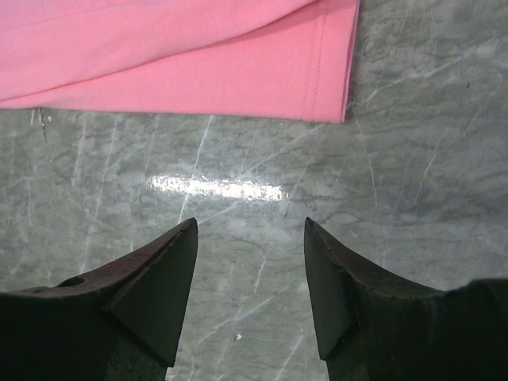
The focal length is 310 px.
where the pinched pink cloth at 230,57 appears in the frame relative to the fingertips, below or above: above
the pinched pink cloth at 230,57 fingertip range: 11.9 cm
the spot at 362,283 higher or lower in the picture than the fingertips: lower
